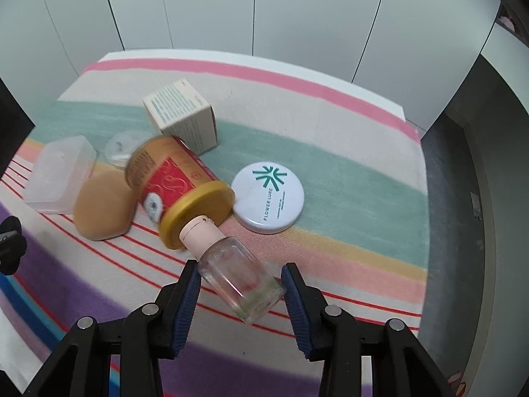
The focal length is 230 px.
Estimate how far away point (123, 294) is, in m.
0.148
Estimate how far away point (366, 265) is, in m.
0.156
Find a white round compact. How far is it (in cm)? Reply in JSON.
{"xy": [267, 202], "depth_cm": 16.0}
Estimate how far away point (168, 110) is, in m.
0.153
